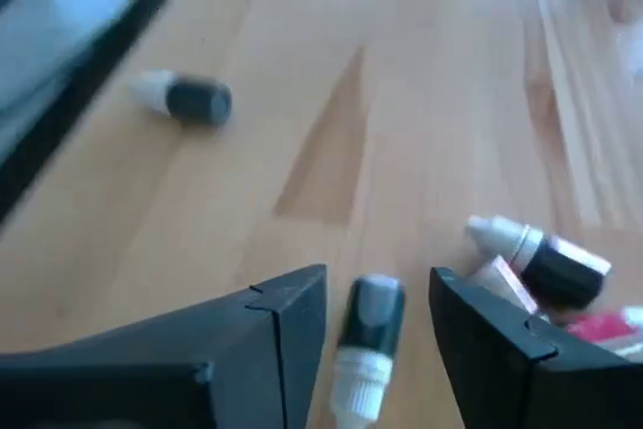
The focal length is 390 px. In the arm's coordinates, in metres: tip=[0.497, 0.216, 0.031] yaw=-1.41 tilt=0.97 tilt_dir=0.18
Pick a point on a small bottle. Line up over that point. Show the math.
Small bottle: pixel (364, 362)
Going straight down, the gripper lands at: (381, 304)
Error right in the picture ≈ -0.005 m
Error up in the picture ≈ -0.017 m
Picture right, in the arm's axes = (cos(yaw), sin(yaw)) = (cos(-1.41), sin(-1.41)) = (0.160, -0.987)
Picture up, in the arm's axes = (-sin(yaw), cos(yaw)) = (0.987, 0.160)
Move = error right * picture right + error up * picture up = -0.005 * (0.160, -0.987) + (-0.017) * (0.987, 0.160) = (-0.018, 0.002) m
Target = tip + move = (0.497, 0.216) + (-0.018, 0.002) = (0.479, 0.218) m
Distance to move = sqrt((-0.018)^2 + 0.002^2) = 0.018 m
Already lined up (within 0.02 m)? 0.018 < 0.02, so yes
